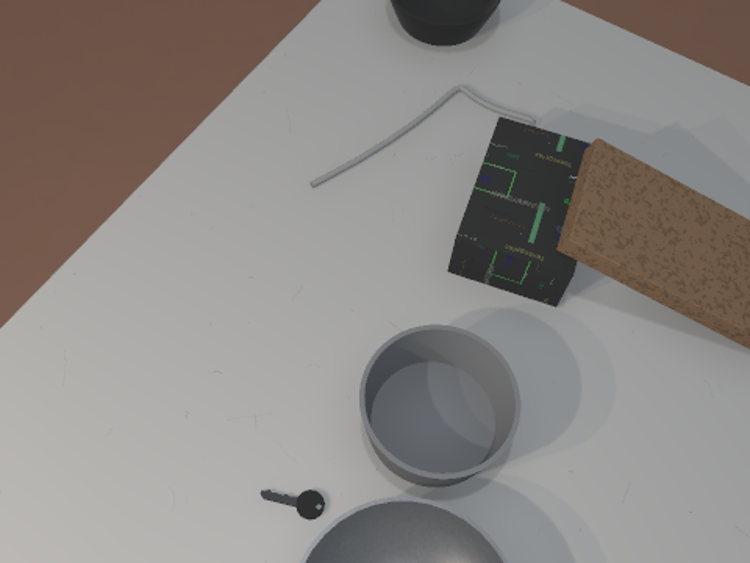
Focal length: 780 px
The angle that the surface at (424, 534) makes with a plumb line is 47 deg.
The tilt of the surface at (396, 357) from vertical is 8 deg.
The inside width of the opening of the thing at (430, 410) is 0.10 meters.
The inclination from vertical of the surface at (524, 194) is 90 deg.
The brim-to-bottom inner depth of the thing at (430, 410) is 0.05 meters.
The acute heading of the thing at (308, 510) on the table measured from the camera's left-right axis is 4 deg.
